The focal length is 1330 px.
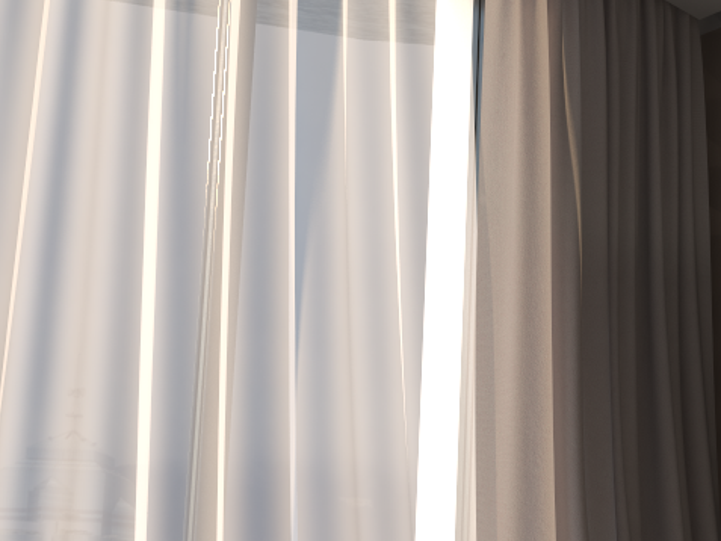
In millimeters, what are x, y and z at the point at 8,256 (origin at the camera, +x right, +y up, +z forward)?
(-641, 22, 2670)

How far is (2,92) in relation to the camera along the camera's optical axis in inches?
108

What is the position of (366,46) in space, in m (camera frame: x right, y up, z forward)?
(0.02, 0.55, 3.40)

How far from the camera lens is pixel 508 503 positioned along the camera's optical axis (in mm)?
3451

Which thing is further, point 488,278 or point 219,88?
point 488,278

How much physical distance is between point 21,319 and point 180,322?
32cm

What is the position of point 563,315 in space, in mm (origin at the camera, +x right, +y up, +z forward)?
(547, -119, 3605)

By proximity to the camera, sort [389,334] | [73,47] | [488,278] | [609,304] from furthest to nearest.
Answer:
[609,304] → [488,278] → [389,334] → [73,47]

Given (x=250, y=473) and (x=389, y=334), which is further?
(x=389, y=334)

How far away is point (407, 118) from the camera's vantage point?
3.49 m

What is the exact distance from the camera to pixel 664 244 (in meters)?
4.04

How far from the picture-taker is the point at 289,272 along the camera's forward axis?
3.08 meters

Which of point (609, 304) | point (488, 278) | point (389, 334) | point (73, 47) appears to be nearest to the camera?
point (73, 47)

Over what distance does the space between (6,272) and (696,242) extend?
2238mm

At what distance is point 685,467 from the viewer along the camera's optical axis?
3908 mm

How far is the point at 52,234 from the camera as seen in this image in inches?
110

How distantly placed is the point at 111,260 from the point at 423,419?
92 centimetres

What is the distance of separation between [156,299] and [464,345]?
0.87 m

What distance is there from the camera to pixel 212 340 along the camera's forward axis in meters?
2.91

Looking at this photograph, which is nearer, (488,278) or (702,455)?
(488,278)

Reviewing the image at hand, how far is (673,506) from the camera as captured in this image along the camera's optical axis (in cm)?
368

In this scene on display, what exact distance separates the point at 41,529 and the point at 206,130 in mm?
902

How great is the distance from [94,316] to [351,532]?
2.54 feet
